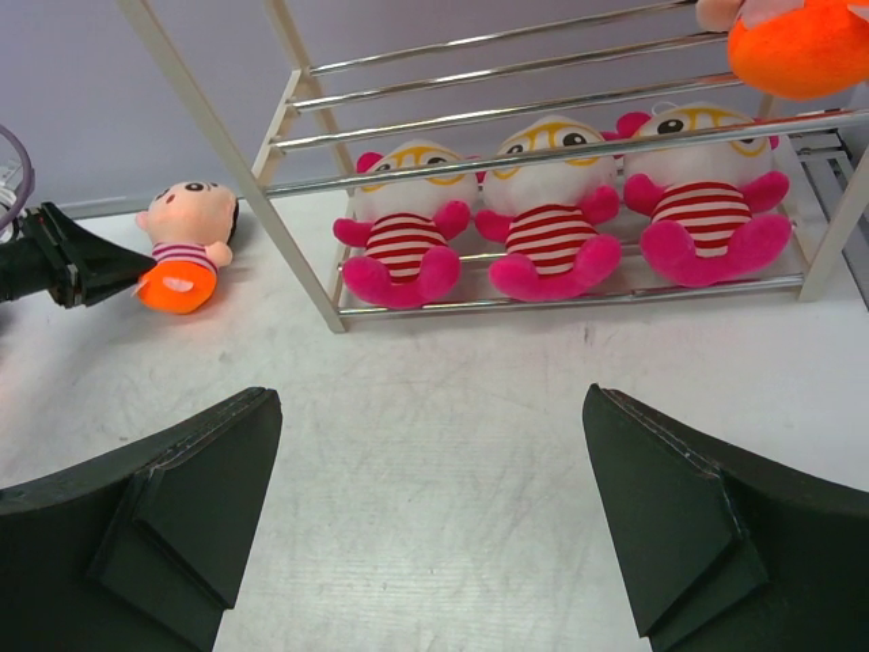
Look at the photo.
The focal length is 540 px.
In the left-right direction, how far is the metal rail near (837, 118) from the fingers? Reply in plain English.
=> Compared with the fingertips, the metal rail near (837, 118) sits off to the side by 25cm right.
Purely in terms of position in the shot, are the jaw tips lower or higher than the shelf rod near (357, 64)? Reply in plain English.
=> The jaw tips are lower in the shot.
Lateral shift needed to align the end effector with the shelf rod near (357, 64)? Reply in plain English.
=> The lateral shift required before the jaws line up with the shelf rod near (357, 64) is 7cm left.
